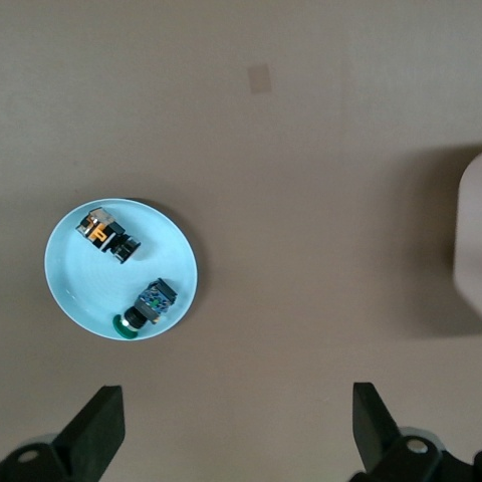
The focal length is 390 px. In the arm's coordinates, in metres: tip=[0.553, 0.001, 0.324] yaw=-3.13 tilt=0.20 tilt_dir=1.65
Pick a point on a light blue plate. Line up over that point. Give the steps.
Light blue plate: at (93, 286)
Spot straight below the gripper: (253, 220)
Gap right in the image ≈ -0.205 m
Gap up in the image ≈ -0.079 m
Image right, in the arm's axes = (cos(yaw), sin(yaw)) = (cos(-3.13), sin(-3.13)) = (-1.000, -0.012)
Image up, in the arm's axes = (-sin(yaw), cos(yaw)) = (0.012, -1.000)
Move = gap right × image right + gap up × image up = -0.205 × (-1.000, -0.012) + (-0.079) × (0.012, -1.000) = (0.204, 0.081) m
New position = tip + move = (0.553, 0.001) + (0.204, 0.081) = (0.757, 0.082) m
Length of the move = √(0.204² + 0.081²) = 0.219 m
Lined up already (within 0.02 m)? 0.219 ≥ 0.02, so no
